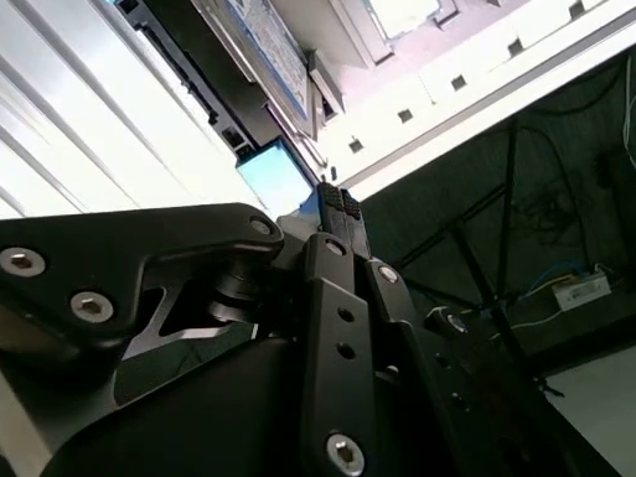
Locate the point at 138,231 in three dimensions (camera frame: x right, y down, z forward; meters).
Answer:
(-0.034, -0.001, 0.091)

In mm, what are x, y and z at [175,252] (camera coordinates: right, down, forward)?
(-27, 3, 92)

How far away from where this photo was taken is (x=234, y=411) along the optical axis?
0.235 feet

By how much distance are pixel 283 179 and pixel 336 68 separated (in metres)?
0.15

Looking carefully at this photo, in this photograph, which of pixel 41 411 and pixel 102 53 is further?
pixel 102 53

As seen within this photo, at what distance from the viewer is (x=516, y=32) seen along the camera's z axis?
0.32m

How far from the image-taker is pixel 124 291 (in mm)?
77

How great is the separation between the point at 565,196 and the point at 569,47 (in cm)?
114.1

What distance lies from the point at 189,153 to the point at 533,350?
1.60 meters

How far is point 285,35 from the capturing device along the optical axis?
277mm

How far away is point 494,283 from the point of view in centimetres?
145.9

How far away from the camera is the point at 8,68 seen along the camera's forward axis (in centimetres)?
31.2

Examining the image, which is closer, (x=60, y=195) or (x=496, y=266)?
(x=60, y=195)

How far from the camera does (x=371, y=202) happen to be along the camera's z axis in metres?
1.32

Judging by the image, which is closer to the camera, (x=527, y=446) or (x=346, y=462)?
(x=346, y=462)

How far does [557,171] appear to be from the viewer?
4.273 ft

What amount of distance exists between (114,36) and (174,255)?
0.885 ft

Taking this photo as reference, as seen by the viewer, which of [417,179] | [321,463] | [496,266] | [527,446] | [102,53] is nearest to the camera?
[321,463]

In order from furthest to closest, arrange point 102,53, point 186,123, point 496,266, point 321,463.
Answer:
point 496,266 → point 186,123 → point 102,53 → point 321,463

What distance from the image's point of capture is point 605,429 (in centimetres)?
143.1

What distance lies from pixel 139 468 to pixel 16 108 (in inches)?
13.62

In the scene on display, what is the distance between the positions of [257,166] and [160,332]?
97mm

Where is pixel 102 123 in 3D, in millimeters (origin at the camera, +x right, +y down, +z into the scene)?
(-149, -80, 335)
